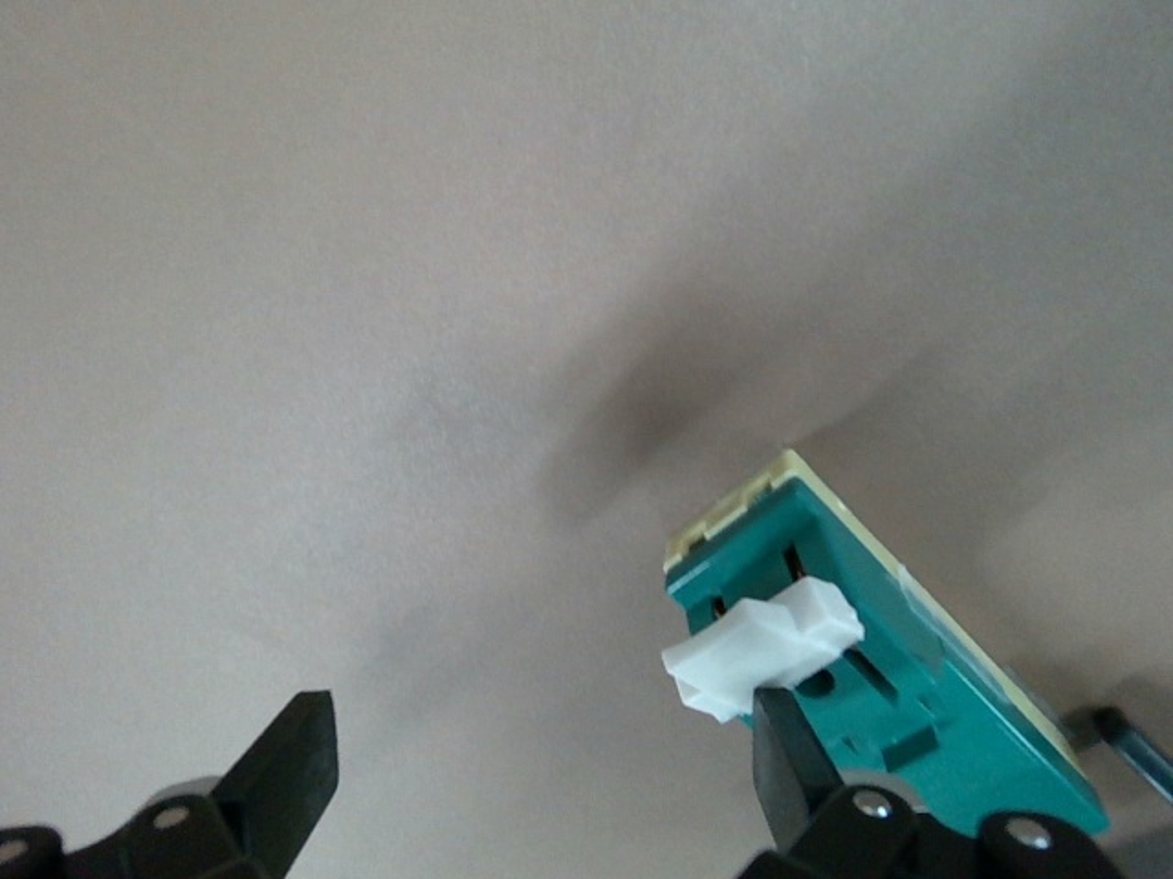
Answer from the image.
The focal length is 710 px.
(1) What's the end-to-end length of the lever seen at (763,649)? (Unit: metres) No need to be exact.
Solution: 0.04 metres.
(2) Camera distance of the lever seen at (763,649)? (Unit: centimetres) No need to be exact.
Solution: 14 centimetres.
